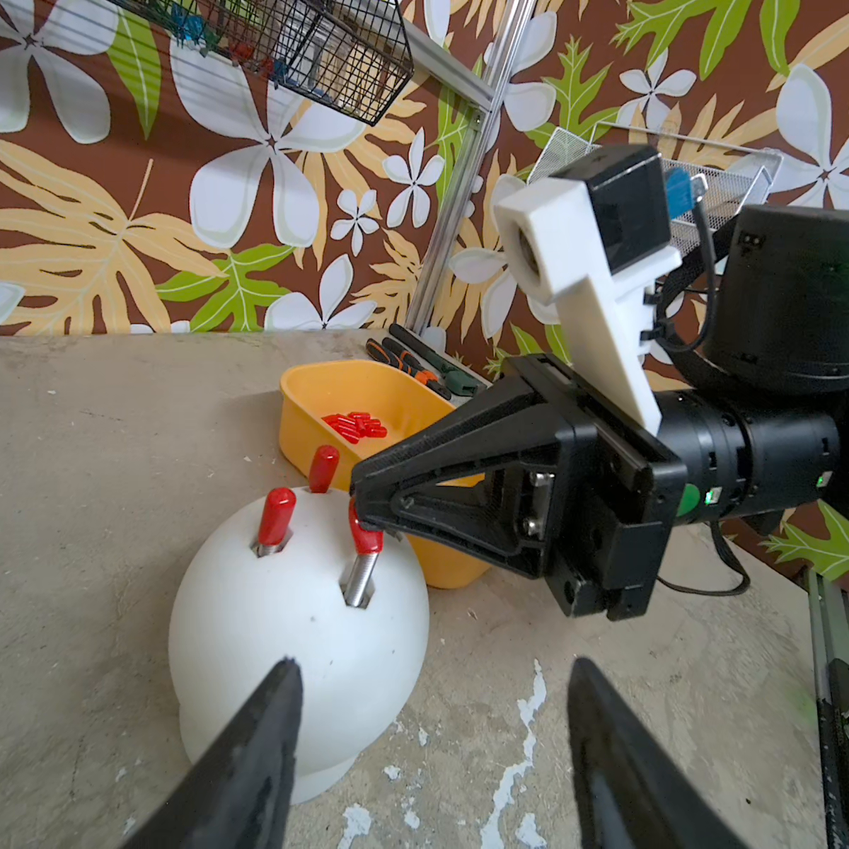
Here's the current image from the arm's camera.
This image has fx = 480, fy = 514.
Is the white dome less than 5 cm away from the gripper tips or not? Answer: No
